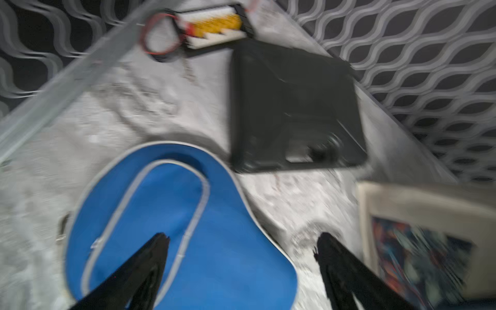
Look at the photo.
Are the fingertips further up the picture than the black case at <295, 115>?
no
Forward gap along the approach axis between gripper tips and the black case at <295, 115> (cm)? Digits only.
18.8
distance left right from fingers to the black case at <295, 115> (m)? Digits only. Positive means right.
+0.075
